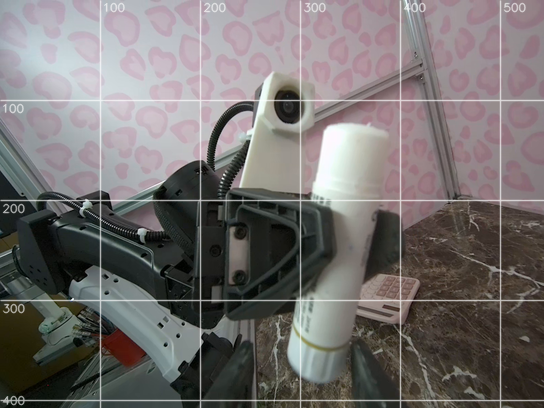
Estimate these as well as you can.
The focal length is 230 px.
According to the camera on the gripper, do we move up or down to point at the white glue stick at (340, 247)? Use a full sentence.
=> To line up on the white glue stick at (340, 247), the camera view shows the gripper should go up.
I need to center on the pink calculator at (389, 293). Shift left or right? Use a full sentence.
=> Horizontally, the pink calculator at (389, 293) is offset from the gripper to the right.
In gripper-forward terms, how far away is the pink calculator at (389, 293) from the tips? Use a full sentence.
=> Moving straight along its axis, the tool tip reaches the level of the pink calculator at (389, 293) after 27.8 centimetres.
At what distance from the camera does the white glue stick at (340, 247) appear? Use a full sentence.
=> The distance from the camera to the white glue stick at (340, 247) is 7.7 centimetres.
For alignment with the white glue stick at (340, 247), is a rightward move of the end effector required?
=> yes
